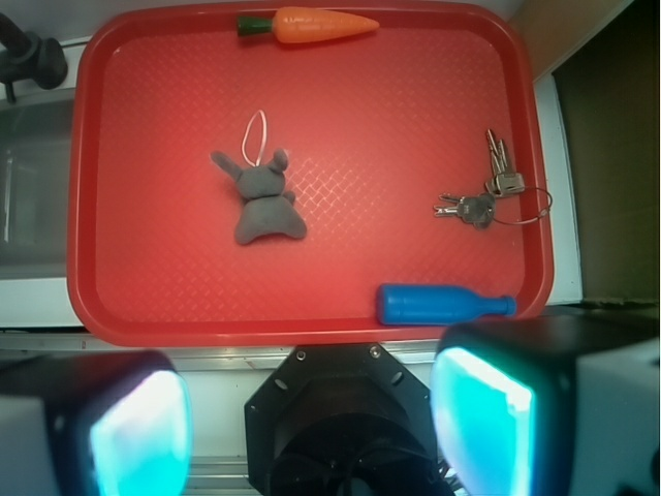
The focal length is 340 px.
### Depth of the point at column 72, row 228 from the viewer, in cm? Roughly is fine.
The depth is 27 cm.

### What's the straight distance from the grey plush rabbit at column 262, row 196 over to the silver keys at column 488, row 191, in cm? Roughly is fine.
I'd say 20 cm.

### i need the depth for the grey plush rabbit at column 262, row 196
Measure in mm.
265 mm.

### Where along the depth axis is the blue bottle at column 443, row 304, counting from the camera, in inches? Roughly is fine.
10 in.

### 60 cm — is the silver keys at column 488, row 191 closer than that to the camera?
yes

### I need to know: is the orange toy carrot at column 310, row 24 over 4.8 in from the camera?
yes

